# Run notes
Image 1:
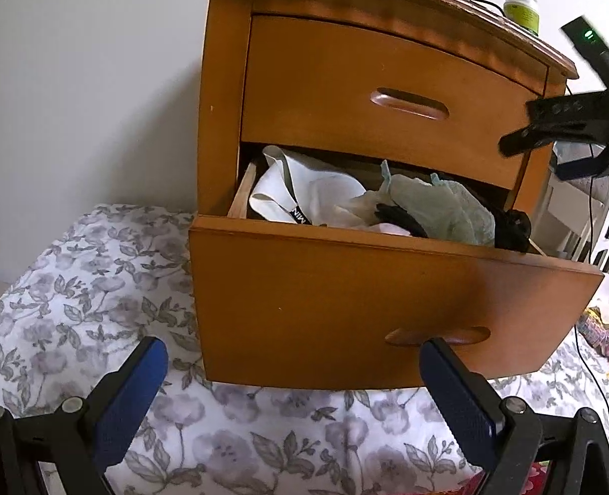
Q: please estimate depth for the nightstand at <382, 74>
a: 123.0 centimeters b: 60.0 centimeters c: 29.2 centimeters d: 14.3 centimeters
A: c
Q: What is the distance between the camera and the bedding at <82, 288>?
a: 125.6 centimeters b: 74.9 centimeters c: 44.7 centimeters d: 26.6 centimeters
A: c
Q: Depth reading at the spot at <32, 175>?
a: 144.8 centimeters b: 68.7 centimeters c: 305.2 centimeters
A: b
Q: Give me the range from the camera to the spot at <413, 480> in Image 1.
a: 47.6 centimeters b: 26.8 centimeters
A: b
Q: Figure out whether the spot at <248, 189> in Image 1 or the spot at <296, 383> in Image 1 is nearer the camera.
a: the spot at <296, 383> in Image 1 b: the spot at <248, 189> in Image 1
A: a
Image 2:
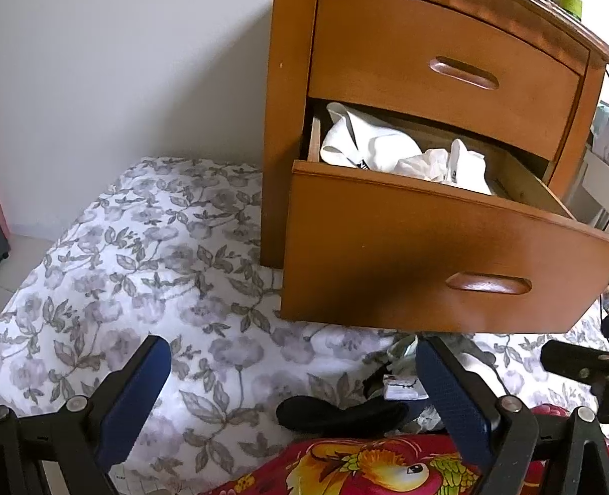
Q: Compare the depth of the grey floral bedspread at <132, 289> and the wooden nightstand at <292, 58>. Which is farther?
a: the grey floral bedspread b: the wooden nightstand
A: a
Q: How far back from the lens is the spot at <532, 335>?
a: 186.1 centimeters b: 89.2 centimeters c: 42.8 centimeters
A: c
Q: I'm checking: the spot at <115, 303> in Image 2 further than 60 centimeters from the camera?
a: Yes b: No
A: b
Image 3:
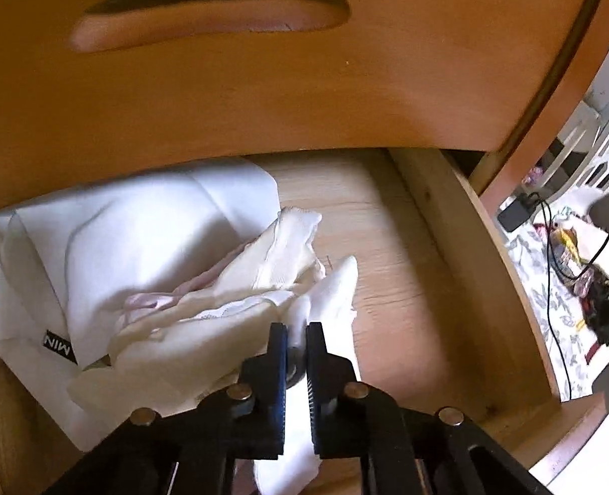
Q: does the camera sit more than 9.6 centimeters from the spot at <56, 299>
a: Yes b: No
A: a
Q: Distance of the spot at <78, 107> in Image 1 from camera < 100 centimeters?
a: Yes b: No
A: a
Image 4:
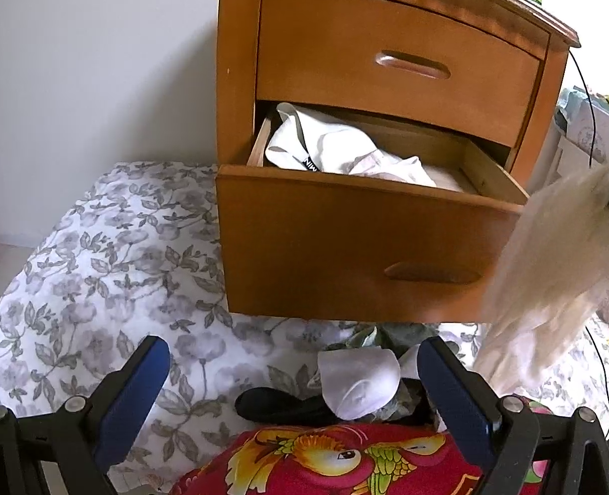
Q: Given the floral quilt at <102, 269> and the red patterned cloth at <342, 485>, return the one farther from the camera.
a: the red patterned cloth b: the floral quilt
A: b
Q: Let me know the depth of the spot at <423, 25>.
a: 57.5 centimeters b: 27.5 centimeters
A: b
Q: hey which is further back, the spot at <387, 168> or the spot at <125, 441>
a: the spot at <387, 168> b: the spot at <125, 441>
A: a
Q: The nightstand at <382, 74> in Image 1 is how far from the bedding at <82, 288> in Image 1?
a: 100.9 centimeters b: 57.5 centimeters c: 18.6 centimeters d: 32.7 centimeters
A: b
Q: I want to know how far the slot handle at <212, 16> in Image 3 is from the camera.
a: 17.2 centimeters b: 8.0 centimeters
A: b
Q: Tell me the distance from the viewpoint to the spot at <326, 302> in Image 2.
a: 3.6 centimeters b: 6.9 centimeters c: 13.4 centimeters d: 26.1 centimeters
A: d
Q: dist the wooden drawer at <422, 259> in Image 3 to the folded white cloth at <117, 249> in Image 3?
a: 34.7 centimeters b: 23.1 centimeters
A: b
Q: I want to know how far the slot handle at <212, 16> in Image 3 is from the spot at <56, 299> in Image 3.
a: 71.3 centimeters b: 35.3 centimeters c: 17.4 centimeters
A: c
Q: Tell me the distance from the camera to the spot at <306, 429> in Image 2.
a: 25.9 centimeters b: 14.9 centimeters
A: a
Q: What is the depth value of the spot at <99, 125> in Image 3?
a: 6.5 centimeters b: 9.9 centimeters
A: b
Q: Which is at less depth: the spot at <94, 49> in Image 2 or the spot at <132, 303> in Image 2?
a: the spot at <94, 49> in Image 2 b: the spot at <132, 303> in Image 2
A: b
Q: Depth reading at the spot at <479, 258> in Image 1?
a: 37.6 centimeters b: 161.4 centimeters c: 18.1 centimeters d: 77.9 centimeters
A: c
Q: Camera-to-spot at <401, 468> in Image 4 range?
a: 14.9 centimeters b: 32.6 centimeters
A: a
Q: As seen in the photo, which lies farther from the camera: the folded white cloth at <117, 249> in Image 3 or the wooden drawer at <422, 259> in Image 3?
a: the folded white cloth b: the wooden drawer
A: b
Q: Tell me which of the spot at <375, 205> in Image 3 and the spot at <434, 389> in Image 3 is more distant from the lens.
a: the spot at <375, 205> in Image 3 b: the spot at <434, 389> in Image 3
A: a
